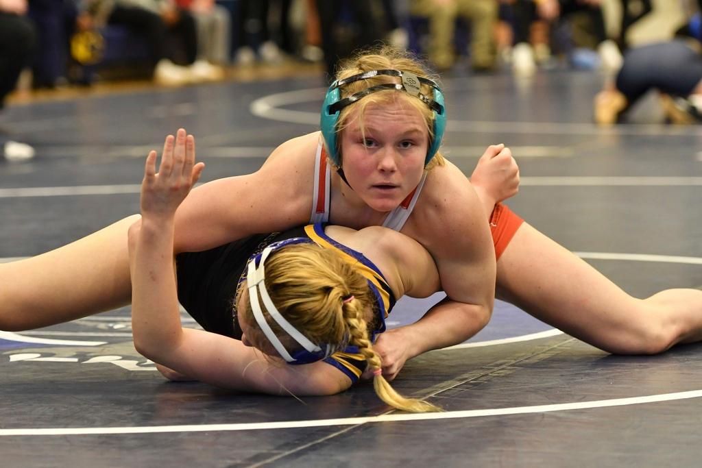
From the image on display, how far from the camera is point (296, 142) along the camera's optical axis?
292cm

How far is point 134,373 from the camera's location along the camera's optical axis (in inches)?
120

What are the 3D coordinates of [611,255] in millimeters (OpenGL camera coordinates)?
(908, -74, -4523)

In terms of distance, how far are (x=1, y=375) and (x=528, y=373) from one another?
1.22m

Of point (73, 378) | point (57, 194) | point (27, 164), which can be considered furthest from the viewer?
point (27, 164)

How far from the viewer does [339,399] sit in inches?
108

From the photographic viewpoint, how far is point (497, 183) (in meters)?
3.22

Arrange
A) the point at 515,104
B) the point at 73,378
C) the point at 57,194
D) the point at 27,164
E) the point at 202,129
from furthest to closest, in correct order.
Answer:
1. the point at 515,104
2. the point at 202,129
3. the point at 27,164
4. the point at 57,194
5. the point at 73,378

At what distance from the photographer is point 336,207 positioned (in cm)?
291

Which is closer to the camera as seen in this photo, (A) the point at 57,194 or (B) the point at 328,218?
(B) the point at 328,218

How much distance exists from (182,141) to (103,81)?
13.0 metres

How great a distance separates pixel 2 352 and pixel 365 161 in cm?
119

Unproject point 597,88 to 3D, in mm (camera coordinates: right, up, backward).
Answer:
(2483, 1464, -13094)

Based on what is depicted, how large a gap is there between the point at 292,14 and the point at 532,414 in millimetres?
16965

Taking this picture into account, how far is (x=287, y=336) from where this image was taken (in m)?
2.59

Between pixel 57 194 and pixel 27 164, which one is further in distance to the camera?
pixel 27 164

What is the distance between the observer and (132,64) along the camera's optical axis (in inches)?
600

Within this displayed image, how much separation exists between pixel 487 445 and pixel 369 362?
0.34 meters

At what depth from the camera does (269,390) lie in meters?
2.77

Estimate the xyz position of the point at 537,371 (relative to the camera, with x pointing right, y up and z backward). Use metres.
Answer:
(0.42, -0.31, -2.97)

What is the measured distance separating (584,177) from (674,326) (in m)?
3.57

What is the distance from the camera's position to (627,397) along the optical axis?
2.70 meters
